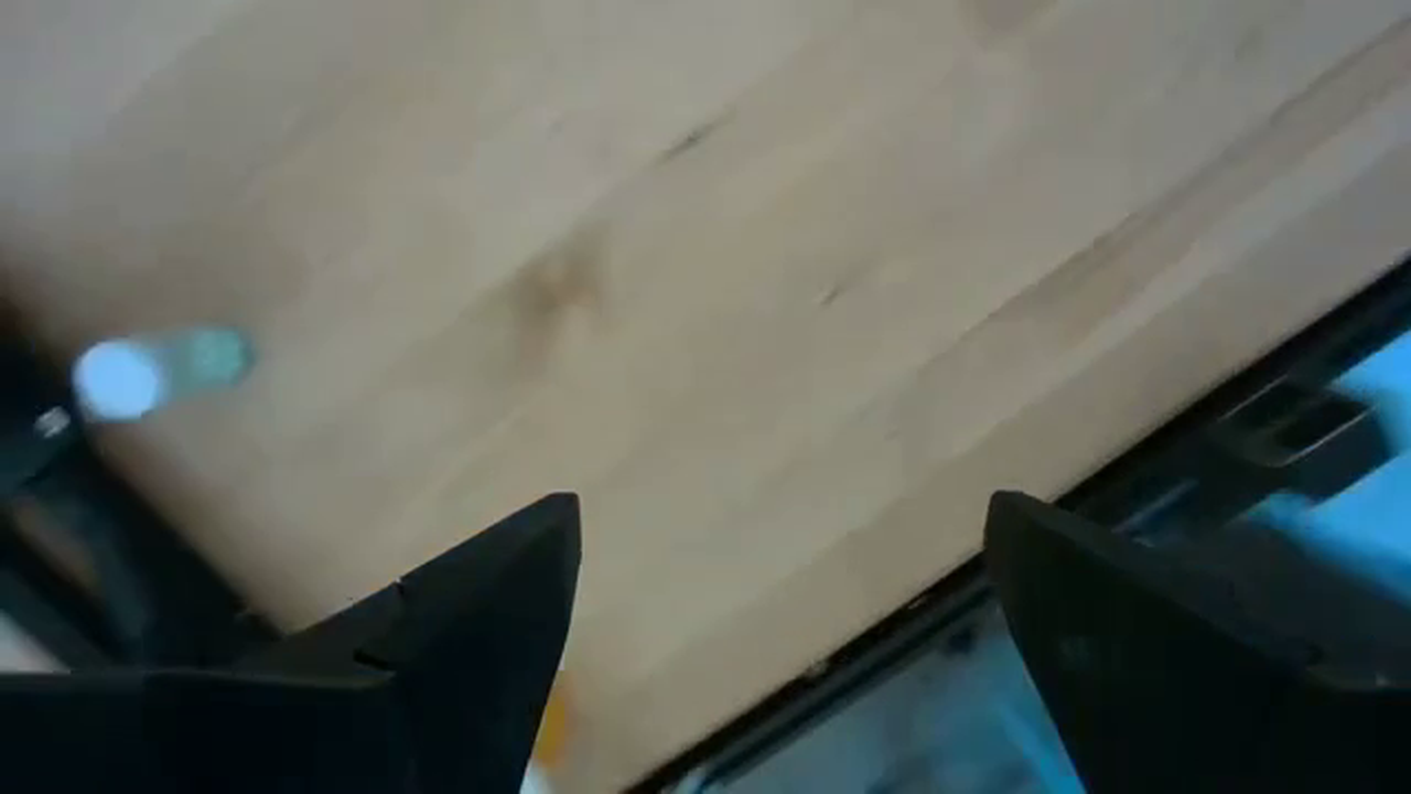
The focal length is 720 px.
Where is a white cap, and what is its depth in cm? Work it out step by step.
Location: (120, 378)
Edge pixels: (120, 340), (120, 420)
Span in pixels = 420 - 340 = 80 px
Actual span ~ 2.8 cm
Depth = focal length * actual span / span in pixels = 720 * 2.8 / 80 = 25.2 cm
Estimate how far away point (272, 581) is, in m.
0.33
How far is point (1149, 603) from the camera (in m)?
0.07
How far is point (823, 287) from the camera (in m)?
0.31
